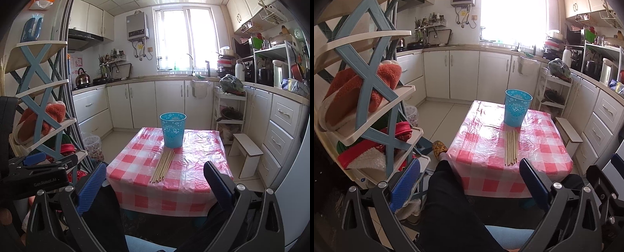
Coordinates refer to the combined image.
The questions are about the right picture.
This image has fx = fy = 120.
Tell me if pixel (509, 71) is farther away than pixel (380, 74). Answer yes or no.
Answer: Yes
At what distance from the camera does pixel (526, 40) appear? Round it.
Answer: Pixel (526, 40) sits 1.42m from the camera.
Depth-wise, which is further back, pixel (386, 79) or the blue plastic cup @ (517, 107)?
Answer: Between pixel (386, 79) and the blue plastic cup @ (517, 107), the one lying at greater depth is the blue plastic cup @ (517, 107).
